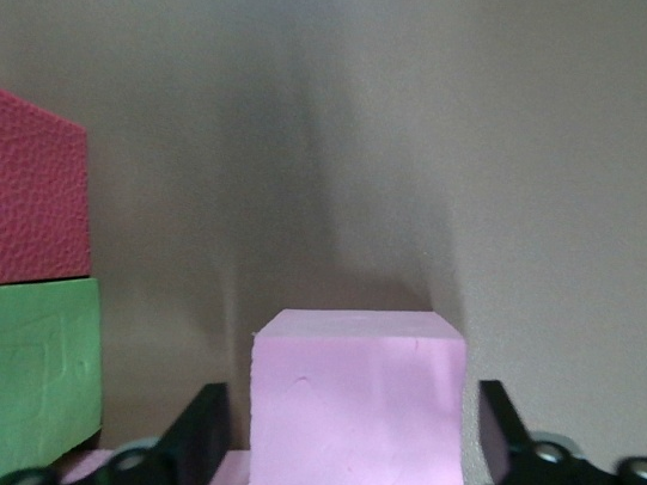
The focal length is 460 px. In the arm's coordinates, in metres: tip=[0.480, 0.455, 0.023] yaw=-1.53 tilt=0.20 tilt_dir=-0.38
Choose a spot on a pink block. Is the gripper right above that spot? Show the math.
Pink block: pixel (356, 413)
Spot straight below the gripper: (355, 392)
Offset right in the image ≈ 0.000 m
Offset up in the image ≈ 0.006 m (measured in the arm's xy plane; from this camera angle, the point appears below the landing spot)
Image right, in the arm's axes = (cos(yaw), sin(yaw)) = (cos(-1.53), sin(-1.53)) = (0.041, -0.999)
Image up, in the arm's axes = (-sin(yaw), cos(yaw)) = (0.999, 0.041)
Move = offset right × image right + offset up × image up = 0.000 × (0.041, -0.999) + 0.006 × (0.999, 0.041) = (0.006, 0.000) m
Target = tip + move = (0.480, 0.455) + (0.006, 0.000) = (0.486, 0.455) m
Distance to move = √(0.006² + 0.000²) = 0.006 m
Lined up (within 0.02 m)? 0.006 < 0.02, so yes
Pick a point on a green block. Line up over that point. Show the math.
Green block: pixel (48, 366)
Spot straight below the gripper: (355, 392)
Offset right in the image ≈ -0.101 m
Offset up in the image ≈ 0.013 m
Image right, in the arm's axes = (cos(yaw), sin(yaw)) = (cos(-1.53), sin(-1.53)) = (0.041, -0.999)
Image up, in the arm's axes = (-sin(yaw), cos(yaw)) = (0.999, 0.041)
Move = offset right × image right + offset up × image up = -0.101 × (0.041, -0.999) + 0.013 × (0.999, 0.041) = (0.009, 0.101) m
Target = tip + move = (0.480, 0.455) + (0.009, 0.101) = (0.489, 0.556) m
Distance to move = √(0.009² + 0.101²) = 0.101 m
Lined up before moving (within 0.02 m)? 0.101 ≥ 0.02, so no
